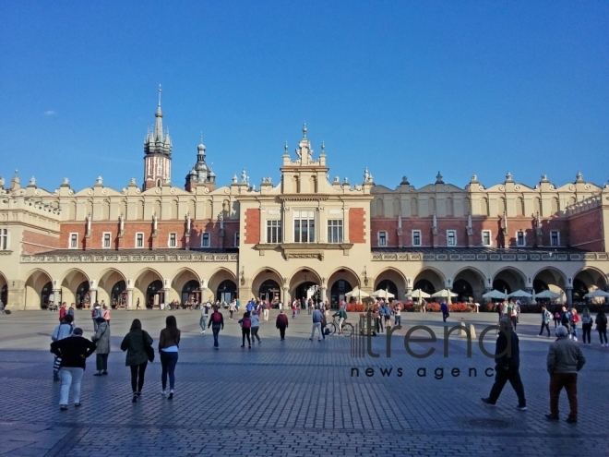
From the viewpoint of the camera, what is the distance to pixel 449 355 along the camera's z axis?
17406 millimetres

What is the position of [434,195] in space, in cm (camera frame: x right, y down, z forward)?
(1343, -344, 5603)

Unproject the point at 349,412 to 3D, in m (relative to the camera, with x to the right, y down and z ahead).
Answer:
(0.79, 3.26, 9.59)

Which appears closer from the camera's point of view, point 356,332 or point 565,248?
point 356,332

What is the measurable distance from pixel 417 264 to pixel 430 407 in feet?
127

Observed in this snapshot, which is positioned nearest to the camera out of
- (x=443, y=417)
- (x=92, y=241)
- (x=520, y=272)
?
(x=443, y=417)

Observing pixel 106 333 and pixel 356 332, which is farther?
pixel 356 332

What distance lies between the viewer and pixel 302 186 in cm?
4956

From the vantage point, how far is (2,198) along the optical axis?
5122 cm

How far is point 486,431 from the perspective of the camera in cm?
833

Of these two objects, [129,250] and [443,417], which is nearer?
[443,417]

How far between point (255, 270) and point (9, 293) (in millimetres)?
22528

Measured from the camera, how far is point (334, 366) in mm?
15031

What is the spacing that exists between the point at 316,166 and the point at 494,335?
93.1 ft

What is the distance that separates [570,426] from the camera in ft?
28.2

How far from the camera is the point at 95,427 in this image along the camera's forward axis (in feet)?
27.8

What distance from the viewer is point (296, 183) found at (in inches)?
1966

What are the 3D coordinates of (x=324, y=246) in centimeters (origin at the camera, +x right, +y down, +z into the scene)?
(177, 164, 4812)

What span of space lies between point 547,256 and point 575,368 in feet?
137

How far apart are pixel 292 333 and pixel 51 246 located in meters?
40.2

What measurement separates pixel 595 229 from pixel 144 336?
160 feet

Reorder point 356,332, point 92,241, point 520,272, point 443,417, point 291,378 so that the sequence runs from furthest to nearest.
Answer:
point 92,241 > point 520,272 > point 356,332 > point 291,378 > point 443,417

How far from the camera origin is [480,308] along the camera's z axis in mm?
44562
